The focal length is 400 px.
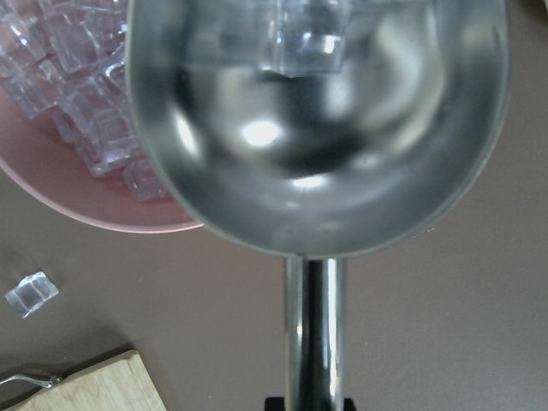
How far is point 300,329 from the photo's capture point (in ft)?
0.327

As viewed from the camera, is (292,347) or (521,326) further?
(521,326)

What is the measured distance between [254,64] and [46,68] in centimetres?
17.6

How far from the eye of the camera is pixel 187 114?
0.111m

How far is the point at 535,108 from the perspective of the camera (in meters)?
0.258

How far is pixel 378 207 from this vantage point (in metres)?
0.110

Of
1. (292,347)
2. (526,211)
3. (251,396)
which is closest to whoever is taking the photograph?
(292,347)

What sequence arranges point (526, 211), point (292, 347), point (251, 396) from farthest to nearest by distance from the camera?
point (251, 396) → point (526, 211) → point (292, 347)

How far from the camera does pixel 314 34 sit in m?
0.103

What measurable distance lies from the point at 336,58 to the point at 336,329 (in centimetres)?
7.2

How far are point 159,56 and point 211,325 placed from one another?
0.223 meters

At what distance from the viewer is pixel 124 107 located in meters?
0.229

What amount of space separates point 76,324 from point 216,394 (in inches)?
4.64

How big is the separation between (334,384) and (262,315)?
0.191 metres

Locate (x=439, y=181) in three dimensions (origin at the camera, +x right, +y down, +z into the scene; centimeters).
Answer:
(4.6, -0.6, 11.0)

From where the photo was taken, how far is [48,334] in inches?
11.88

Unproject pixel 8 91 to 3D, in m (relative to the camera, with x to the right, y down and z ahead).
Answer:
(-0.153, -0.065, 0.226)

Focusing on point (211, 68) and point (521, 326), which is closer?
point (211, 68)

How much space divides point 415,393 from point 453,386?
2.7 centimetres

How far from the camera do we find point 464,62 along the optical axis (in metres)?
0.108

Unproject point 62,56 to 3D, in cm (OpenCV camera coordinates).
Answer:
(-12.0, -8.4, 22.4)

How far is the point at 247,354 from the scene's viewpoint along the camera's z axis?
290 millimetres
